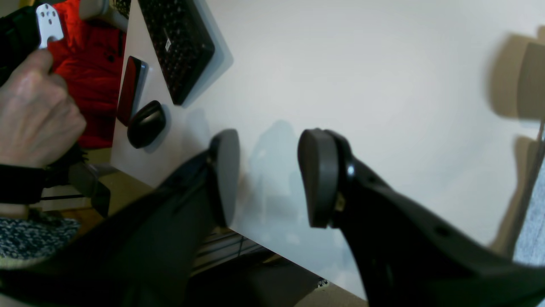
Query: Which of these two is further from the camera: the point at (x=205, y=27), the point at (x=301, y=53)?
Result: The point at (x=205, y=27).
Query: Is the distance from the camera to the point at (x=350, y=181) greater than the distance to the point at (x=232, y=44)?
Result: No.
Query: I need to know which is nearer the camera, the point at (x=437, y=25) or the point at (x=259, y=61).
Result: The point at (x=437, y=25).
